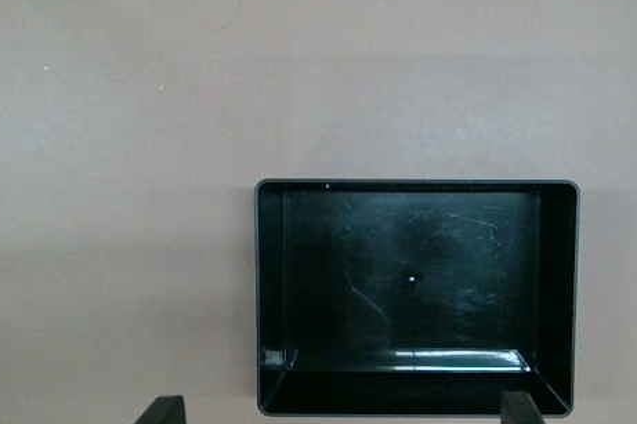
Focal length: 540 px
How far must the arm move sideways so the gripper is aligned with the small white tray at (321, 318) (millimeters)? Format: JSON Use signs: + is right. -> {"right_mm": null}
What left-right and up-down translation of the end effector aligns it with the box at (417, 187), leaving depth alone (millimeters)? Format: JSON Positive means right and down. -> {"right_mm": 58, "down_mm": -32}
